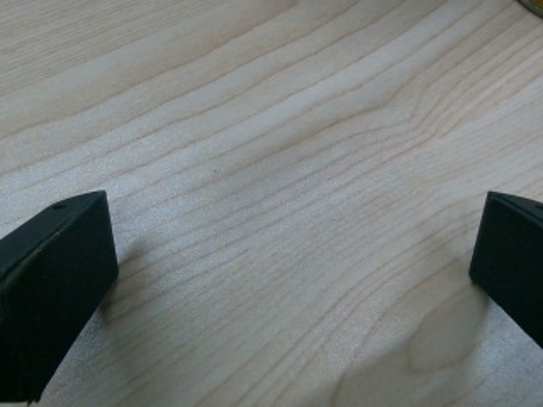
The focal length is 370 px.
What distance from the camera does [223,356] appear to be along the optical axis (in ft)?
0.249

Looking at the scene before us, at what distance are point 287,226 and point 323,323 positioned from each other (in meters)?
0.023

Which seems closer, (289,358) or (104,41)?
(289,358)

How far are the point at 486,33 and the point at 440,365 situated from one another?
102mm

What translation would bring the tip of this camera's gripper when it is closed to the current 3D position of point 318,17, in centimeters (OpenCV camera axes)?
(0.8, -6.6, 0.3)

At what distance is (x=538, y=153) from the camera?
0.326 ft

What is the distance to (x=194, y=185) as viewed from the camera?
9.1 centimetres

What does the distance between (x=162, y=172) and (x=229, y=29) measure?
52mm

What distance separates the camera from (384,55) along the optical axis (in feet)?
0.365

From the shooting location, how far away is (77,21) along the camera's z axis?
11.2 centimetres

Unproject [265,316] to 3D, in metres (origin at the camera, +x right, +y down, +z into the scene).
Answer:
(-0.001, 0.024, 0.080)

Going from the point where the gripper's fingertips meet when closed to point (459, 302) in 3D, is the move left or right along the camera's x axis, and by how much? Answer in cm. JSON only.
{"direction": "right", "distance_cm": 3.5}

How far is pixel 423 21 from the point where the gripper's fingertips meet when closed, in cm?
7.8

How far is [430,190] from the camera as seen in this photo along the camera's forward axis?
0.093 m

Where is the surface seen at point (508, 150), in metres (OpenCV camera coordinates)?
(0.063, -0.014, 0.099)

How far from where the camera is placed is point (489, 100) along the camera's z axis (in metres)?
0.106

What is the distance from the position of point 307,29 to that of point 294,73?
0.061 feet

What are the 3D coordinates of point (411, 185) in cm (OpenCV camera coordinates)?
(3.5, -0.4, 9.4)

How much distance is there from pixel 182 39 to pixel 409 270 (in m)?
0.091

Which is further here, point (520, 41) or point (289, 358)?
point (520, 41)

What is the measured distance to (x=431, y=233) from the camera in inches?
3.50

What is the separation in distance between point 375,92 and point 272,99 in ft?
0.097

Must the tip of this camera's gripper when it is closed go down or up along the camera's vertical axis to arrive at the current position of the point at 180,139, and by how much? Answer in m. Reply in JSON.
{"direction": "up", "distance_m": 0.024}

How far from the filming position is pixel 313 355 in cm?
7.7
